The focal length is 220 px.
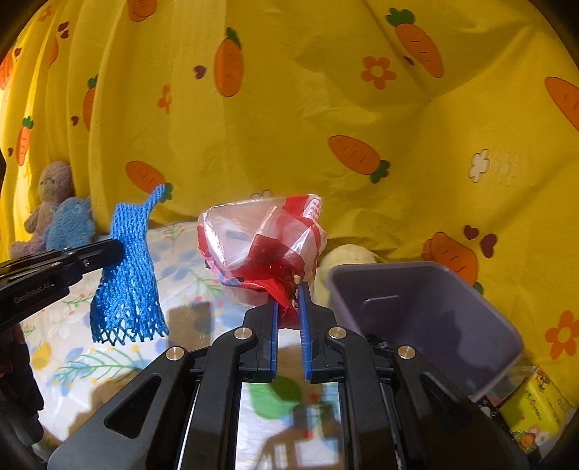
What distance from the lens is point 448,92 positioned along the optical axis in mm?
319

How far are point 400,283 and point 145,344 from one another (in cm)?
39.5

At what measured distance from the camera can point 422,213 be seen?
48.4 cm

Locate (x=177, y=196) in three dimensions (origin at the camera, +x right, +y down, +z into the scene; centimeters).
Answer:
(-29.5, -10.7, 54.1)

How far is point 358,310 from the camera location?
1.058 ft

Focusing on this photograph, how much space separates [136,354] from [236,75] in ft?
1.674

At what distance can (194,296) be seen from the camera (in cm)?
33.7

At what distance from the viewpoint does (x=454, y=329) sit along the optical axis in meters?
0.263

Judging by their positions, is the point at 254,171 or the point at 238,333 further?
the point at 254,171

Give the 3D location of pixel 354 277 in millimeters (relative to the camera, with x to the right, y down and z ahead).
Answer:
(92, 57, 297)

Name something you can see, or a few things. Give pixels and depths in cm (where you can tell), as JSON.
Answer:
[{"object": "red plastic bag", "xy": [261, 246]}, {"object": "purple bin", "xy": [427, 318], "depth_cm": 32.6}]

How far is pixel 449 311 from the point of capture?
0.282 m

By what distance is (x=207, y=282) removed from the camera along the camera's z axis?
1.206 ft

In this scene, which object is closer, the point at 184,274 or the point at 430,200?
the point at 184,274

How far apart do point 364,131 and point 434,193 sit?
221 mm

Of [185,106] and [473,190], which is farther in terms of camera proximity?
[185,106]

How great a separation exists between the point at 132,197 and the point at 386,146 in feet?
2.261

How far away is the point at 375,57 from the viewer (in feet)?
1.119
